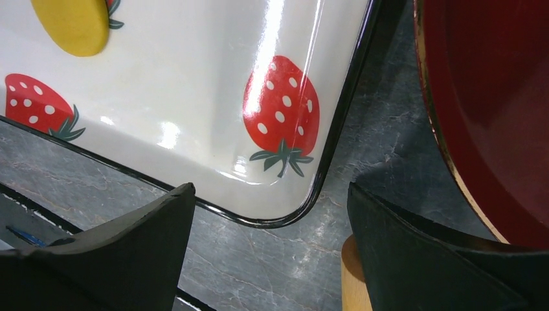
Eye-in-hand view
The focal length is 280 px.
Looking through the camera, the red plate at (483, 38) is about 10.0 cm away.
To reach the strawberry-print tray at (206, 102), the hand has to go left.
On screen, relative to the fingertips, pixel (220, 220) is lower.
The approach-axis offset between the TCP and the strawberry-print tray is 4.1 cm.
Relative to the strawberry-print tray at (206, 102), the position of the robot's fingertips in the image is lower.
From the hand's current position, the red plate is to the right.
